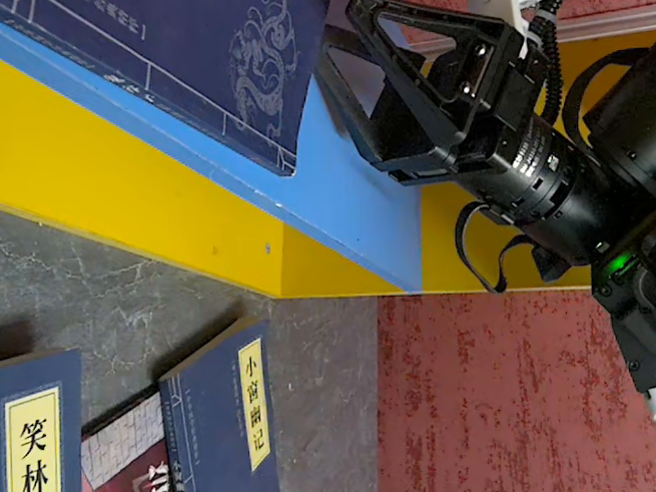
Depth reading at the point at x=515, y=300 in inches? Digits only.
37.0
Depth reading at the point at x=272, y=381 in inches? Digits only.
25.0
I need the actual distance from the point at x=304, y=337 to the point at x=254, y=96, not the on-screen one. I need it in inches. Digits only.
18.2
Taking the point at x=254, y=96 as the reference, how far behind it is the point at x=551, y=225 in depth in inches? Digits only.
3.8
